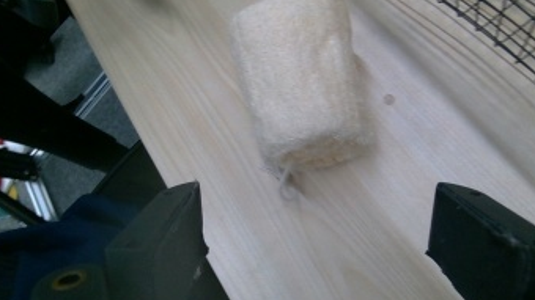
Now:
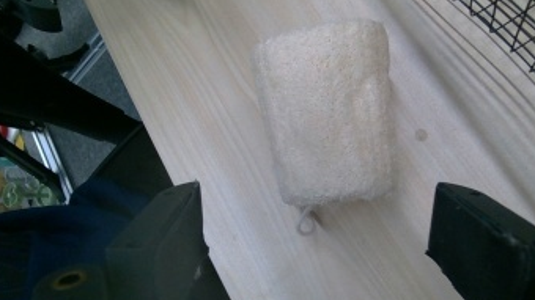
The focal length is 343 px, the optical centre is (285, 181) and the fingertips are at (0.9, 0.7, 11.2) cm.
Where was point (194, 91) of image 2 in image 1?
[180, 89]
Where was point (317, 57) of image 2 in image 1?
[283, 17]
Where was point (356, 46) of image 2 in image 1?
[317, 7]
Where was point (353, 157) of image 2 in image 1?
[321, 100]
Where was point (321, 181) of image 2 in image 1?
[294, 124]
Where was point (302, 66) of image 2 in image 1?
[271, 26]
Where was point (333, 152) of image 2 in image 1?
[303, 97]
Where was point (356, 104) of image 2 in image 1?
[321, 57]
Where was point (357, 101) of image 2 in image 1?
[322, 54]
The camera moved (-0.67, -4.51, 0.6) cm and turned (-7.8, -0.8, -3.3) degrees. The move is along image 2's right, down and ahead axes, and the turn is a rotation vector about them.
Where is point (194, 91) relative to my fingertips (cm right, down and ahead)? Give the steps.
In image 1: (180, 89)
Lens distortion: small
Corrected for the turn = (180, 89) rotated by (7.8, 0.8, 3.3) degrees = (187, 31)
Shift in y = 31 - 91 = -60 px
Pixels from centre = 31 - 181 = -150 px
Depth = (focal length * move down - pixels from centre * move ahead) / shift = (343 * (-4.51) - (-150) * 0.6) / (-60) = (-1546.93 - (-90)) / (-60) = -1456.93 / (-60) = 24.3 cm
Right of the camera = (x - centre x) * depth / focal length = (194 - 285) * 24.3 / 343 = -6.4 cm
Down from the camera = (y - centre y) * depth / focal length = (91 - 181) * 24.3 / 343 = -6.4 cm
From the fingertips = (right, down, depth) - fingertips = (-6.4, -6.4, 24.3) - (0.9, 0.7, 11.2) = (-7.3, -7.1, 13.1) cm
Between the fingers? no
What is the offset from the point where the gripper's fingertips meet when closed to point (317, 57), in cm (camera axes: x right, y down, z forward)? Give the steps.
In image 1: (283, 17)
Lens distortion: small
Corrected for the turn = (283, 17) rotated by (7.8, 0.8, 3.3) degrees = (299, -44)
Shift in y = -44 - 57 = -101 px
Pixels from centre = -44 - 181 = -225 px
Depth = (focal length * move down - pixels from centre * move ahead) / shift = (343 * (-4.51) - (-225) * 0.6) / (-101) = (-1546.93 - (-135)) / (-101) = -1411.93 / (-101) = 14.0 cm
Right of the camera = (x - centre x) * depth / focal length = (317 - 285) * 14.0 / 343 = 1.3 cm
Down from the camera = (y - centre y) * depth / focal length = (57 - 181) * 14.0 / 343 = -5.1 cm
From the fingertips = (right, down, depth) - fingertips = (1.3, -5.1, 14.0) - (0.9, 0.7, 11.2) = (0.4, -5.8, 2.8) cm
Between the fingers? no
